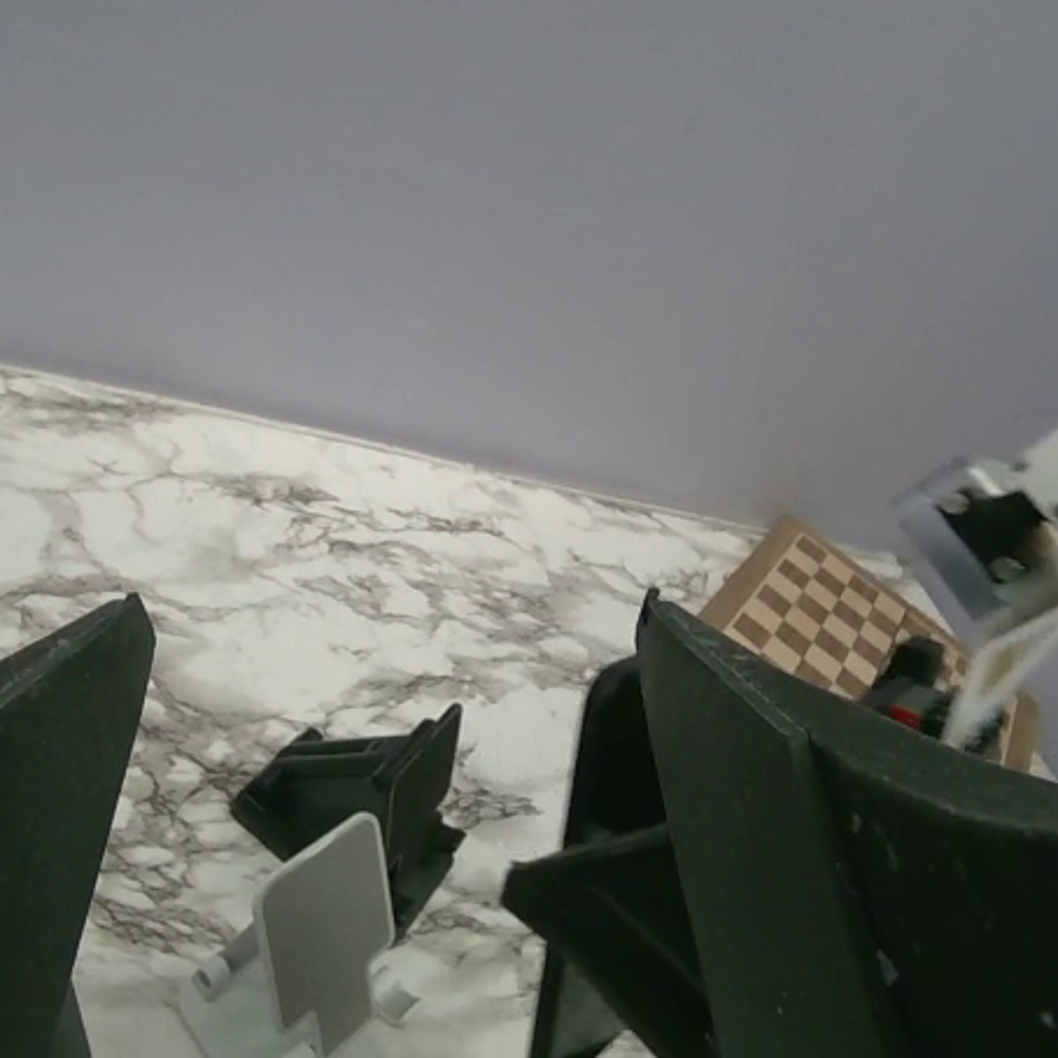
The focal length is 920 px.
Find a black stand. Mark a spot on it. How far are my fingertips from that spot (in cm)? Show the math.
Where the fingertips would meet: pixel (391, 625), depth ≈ 14.9 cm
Black stand: pixel (322, 779), depth ≈ 46.8 cm
Forward = object depth − fingertip depth = 46.8 − 14.9 = 31.9 cm
Right of the fingertips ≈ -4.9 cm
Down from the fingertips ≈ 11.9 cm
Distance = √(forward² + right² + down²) = √(31.9² + (-4.9)² + 11.9²) = 34.4 cm
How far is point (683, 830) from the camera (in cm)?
12.5
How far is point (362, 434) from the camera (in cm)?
77.9
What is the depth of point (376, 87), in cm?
58.6
